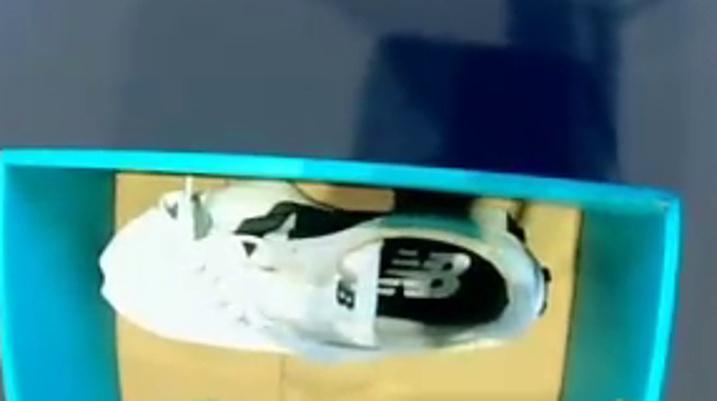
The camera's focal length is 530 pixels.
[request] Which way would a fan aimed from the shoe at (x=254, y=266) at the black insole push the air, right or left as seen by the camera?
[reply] right
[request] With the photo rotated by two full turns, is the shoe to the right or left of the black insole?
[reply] left
